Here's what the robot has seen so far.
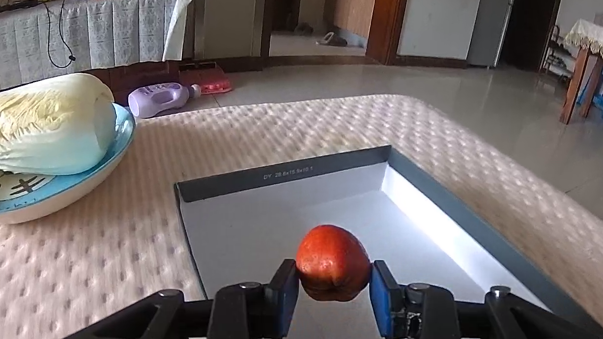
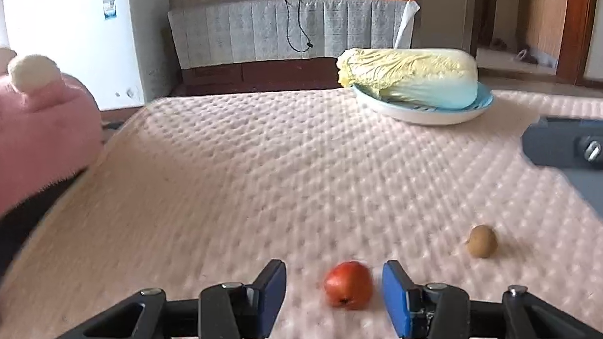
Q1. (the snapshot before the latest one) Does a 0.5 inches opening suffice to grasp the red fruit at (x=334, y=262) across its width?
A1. no

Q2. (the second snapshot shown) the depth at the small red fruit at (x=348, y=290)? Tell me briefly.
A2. I'd estimate 8.5 inches.

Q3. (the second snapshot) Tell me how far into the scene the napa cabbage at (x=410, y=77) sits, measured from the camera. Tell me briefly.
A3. Roughly 18.6 inches from the viewpoint.

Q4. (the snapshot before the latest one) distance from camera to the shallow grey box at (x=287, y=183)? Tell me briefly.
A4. That's 10.1 inches.

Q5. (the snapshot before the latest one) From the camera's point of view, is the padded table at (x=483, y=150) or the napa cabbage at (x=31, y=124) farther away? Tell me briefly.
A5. It would be the padded table.

